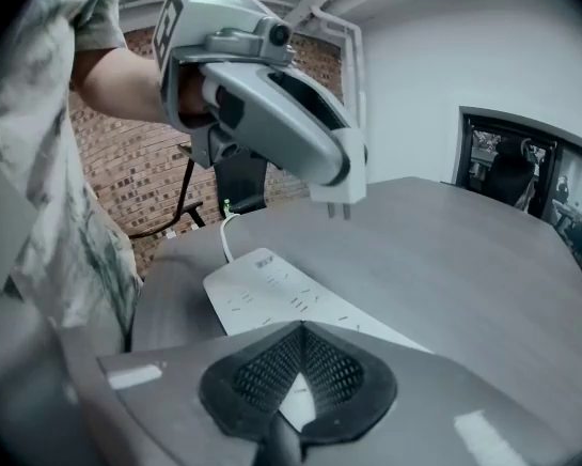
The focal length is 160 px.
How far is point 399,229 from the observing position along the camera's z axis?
0.829ft

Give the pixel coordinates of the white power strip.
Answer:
(269,290)

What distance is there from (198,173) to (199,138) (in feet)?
4.626

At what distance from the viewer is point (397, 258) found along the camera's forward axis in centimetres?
18.8

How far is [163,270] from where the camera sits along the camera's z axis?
0.228m

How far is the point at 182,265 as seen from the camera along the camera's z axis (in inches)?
9.30

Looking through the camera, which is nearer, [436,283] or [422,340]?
[422,340]

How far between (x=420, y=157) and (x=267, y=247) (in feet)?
5.324

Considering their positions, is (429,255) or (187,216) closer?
(429,255)

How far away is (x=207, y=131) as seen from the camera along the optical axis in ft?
0.355

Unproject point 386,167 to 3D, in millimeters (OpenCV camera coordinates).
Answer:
(955, -685, 1433)

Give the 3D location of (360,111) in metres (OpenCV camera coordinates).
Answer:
(0.646, -1.184, 1.281)

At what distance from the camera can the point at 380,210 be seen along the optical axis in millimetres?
337

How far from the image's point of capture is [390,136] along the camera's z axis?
1.281m

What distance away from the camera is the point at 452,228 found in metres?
0.235

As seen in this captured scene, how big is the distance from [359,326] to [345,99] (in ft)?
7.681

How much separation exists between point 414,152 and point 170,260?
1.780 meters

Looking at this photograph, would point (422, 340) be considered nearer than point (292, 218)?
Yes
